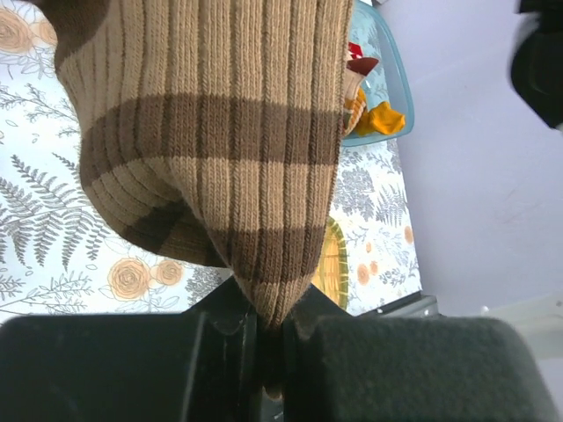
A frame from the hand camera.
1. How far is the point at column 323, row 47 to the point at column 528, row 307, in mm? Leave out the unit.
450
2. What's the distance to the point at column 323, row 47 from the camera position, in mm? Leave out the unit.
75
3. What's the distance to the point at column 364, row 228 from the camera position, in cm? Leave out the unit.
63.4
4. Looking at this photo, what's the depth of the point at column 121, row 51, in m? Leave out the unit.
0.073
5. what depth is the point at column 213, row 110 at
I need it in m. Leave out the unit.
0.071
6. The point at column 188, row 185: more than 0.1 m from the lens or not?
no
